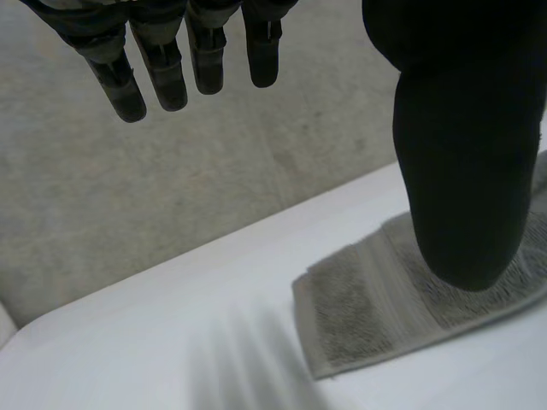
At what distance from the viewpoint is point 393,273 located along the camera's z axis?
29.1 cm

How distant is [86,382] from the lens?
0.360 metres

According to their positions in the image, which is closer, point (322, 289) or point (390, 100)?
point (322, 289)

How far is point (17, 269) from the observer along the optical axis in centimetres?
60.8

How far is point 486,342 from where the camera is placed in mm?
230

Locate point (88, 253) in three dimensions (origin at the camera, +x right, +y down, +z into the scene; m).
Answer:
(-0.355, 0.087, 0.637)

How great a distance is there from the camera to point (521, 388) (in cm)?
19.4

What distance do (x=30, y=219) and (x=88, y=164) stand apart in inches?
5.62

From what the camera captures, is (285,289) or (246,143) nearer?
(285,289)

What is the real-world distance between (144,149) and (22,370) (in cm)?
39.0

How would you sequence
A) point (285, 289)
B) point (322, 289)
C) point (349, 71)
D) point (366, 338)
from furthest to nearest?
point (349, 71)
point (285, 289)
point (322, 289)
point (366, 338)

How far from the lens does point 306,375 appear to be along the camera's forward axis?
26.0 cm

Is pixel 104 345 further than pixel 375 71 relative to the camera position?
No

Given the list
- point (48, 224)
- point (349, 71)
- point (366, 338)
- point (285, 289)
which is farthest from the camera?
point (349, 71)

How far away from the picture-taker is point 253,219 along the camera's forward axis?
2.366 feet

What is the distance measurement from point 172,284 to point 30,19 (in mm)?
501

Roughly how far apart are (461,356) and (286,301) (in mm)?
182

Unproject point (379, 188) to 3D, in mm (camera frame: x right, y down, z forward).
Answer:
(201, -37, 639)

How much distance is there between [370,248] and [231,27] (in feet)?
1.754

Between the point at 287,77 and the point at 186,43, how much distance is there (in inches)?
8.16

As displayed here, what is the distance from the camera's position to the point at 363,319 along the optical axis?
0.274 metres

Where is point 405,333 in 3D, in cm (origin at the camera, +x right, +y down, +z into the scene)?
(10.0, 9.6, 25.5)

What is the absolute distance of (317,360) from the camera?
10.48 inches
